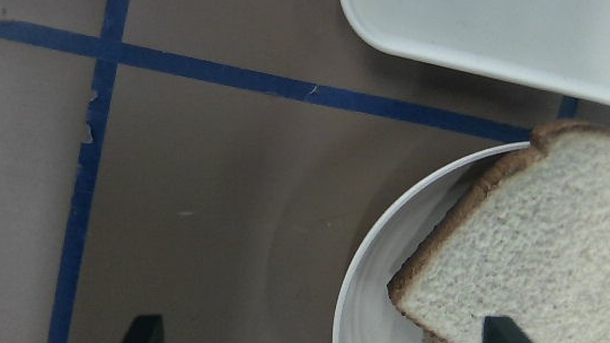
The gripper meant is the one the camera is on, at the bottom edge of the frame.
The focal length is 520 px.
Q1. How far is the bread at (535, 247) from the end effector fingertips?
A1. Close to 0.145 m.

